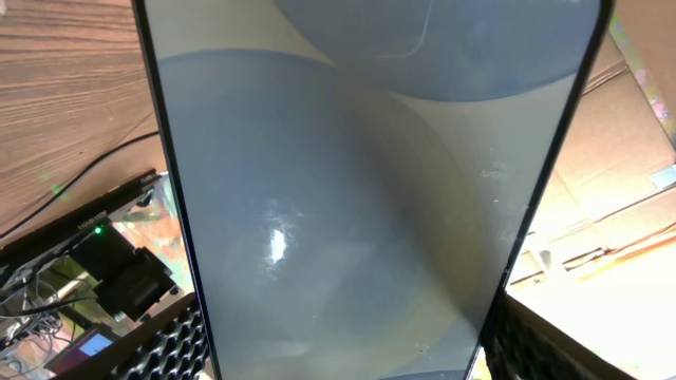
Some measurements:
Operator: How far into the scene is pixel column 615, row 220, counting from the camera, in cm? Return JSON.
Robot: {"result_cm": 85.4}
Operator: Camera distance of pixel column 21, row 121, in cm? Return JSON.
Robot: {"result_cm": 21.1}
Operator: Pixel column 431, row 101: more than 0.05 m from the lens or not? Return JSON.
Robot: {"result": true}
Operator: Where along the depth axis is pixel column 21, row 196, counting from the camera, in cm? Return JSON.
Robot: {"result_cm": 30.1}
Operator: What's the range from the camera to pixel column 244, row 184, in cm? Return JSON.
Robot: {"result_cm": 7.1}
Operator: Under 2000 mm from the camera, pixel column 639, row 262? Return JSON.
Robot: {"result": true}
